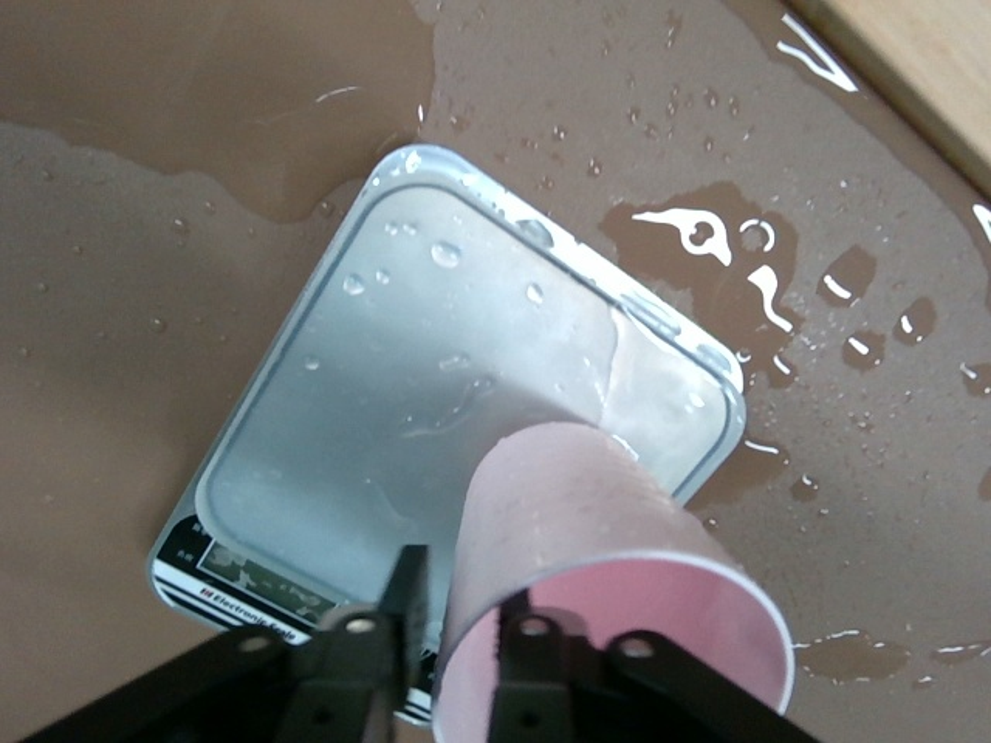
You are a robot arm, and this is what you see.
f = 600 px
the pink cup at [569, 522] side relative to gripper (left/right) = right
